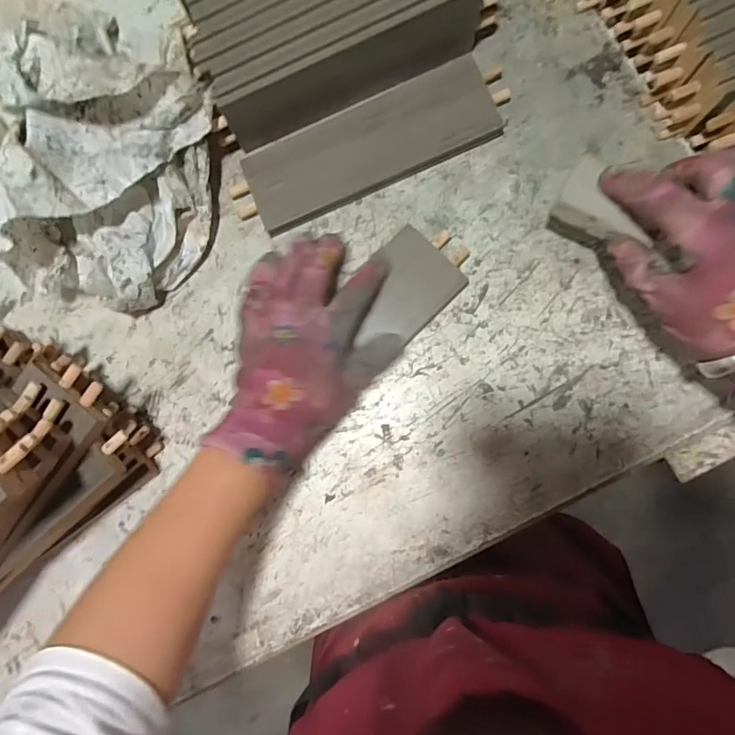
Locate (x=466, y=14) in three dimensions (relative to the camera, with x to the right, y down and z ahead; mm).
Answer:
(72, -261, 381)

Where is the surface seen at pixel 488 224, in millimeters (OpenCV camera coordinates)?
(96, -114, 405)

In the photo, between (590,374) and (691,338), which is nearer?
(691,338)

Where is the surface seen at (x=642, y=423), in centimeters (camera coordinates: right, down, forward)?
(20.5, 4.3, 38.2)

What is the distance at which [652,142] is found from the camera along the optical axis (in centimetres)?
40.7

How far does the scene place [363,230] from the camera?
0.41 meters

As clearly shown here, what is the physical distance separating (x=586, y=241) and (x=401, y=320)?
157 millimetres

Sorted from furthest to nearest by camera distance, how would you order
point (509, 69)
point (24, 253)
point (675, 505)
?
point (675, 505) > point (509, 69) > point (24, 253)

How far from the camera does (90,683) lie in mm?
222

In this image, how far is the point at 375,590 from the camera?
0.38 meters

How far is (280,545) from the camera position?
15.35 inches

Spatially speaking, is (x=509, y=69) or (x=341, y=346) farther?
(x=509, y=69)

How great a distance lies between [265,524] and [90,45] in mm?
378

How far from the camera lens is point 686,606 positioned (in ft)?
4.07

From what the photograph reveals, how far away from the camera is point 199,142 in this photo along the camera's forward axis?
379 mm

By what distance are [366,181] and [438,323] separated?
130 mm

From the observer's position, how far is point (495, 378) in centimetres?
39.1

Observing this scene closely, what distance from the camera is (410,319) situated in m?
0.39

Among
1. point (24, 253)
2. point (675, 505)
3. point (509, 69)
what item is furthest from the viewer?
point (675, 505)

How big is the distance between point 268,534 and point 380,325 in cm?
19.2

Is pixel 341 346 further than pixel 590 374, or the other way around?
pixel 590 374

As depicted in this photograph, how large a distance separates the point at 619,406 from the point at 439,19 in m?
0.32

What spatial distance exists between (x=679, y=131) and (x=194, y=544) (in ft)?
1.50
